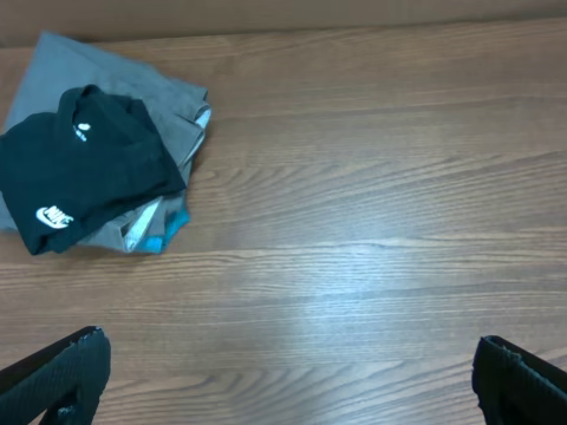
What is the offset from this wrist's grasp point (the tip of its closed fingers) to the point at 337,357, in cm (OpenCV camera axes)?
(6.9, 15.4, 40.1)

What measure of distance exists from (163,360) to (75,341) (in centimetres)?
46.2

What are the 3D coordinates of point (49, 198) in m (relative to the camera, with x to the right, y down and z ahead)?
(-0.251, -0.015, 0.416)

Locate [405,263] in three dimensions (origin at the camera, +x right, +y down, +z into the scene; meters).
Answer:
(0.171, 0.072, 0.532)

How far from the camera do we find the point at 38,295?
0.529 meters

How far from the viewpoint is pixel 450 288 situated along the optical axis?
51.9 centimetres

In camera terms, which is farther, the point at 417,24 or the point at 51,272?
the point at 417,24

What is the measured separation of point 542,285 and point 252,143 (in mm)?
463

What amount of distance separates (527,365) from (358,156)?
526 mm

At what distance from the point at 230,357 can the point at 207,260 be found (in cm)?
13.3

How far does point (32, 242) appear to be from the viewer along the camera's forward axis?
41.8 cm

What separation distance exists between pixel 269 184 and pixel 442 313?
30.0 centimetres

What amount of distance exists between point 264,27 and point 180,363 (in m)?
0.539

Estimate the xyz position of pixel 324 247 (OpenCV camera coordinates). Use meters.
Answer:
(0.058, 0.049, 0.541)

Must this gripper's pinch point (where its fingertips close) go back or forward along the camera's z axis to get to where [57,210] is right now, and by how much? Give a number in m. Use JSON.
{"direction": "forward", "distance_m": 0.319}

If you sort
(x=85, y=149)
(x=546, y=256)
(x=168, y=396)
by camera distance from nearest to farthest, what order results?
(x=85, y=149) → (x=168, y=396) → (x=546, y=256)

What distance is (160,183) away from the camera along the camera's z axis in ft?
1.444

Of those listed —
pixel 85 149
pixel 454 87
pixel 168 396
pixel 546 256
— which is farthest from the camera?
pixel 454 87

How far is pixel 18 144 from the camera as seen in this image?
1.469ft

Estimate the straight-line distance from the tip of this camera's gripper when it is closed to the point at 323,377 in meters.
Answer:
0.436

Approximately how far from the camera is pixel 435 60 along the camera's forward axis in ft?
2.081

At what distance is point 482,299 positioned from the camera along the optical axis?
0.514 m

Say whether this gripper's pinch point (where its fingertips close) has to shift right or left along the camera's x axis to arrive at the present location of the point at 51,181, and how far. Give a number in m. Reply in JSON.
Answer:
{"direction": "left", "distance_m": 0.253}

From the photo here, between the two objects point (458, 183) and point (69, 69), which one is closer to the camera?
point (69, 69)

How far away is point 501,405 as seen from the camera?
8.3 centimetres

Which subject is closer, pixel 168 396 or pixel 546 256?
pixel 168 396

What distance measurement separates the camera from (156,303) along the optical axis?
52.2 cm
